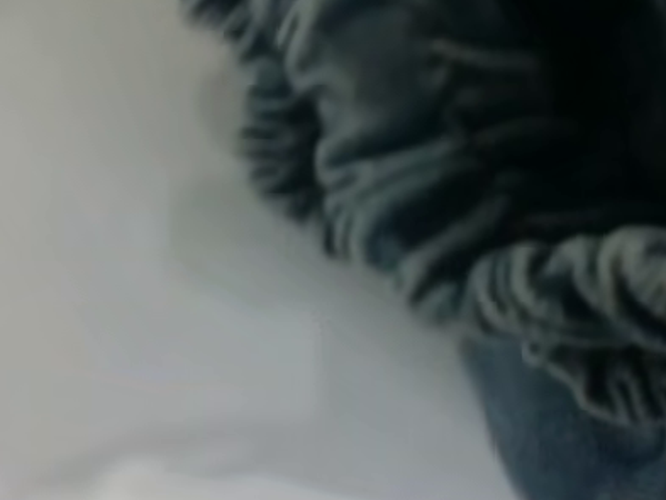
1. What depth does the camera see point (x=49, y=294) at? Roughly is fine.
0.19 m
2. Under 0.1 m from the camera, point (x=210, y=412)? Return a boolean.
False
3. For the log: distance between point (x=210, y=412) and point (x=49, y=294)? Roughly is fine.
0.04 m
